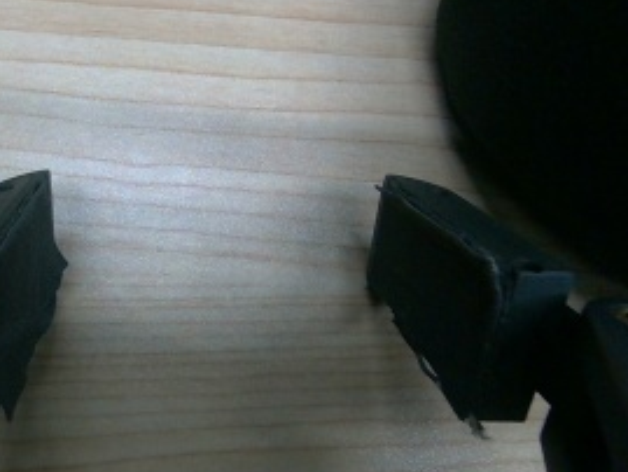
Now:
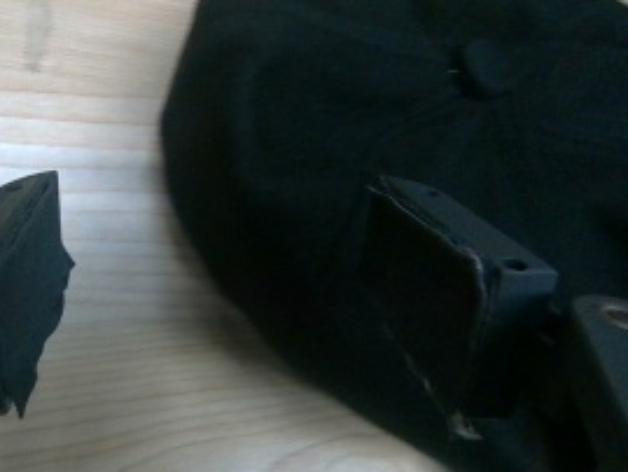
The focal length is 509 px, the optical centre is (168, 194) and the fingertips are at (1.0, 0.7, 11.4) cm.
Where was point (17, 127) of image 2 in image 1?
[225, 26]
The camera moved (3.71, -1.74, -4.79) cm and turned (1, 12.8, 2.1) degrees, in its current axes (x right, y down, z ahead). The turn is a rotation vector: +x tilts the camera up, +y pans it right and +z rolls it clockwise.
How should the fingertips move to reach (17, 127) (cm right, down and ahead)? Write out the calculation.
Same point in image 1: (225, 26)
Lens distortion: small
Corrected for the turn = (225, 26) rotated by (-1, -12.8, -2.1) degrees = (105, 36)
Shift in y = 36 − 127 = -91 px
Pixels from centre = 36 − 194 = -158 px
Depth = (focal length × move down − pixels from centre × move ahead) ÷ shift = (509 × (-1.74) − (-158) × (-4.79)) ÷ (-91) = (-885.66 − 756.82) ÷ (-91) = -1642.48 ÷ (-91) = 18.0 cm
Right of the camera = (x − centre x) × depth ÷ focal length = (17 − 168) × 18.0 ÷ 509 = -5.3 cm
Down from the camera = (y − centre y) × depth ÷ focal length = (127 − 194) × 18.0 ÷ 509 = -2.4 cm
Offset = (right, down, depth) − fingertips = (-5.3, -2.4, 18.0) − (1.0, 0.7, 11.4) = (-6.3, -3.1, 6.6) cm
If I closed now, would that point be between the fingertips? no
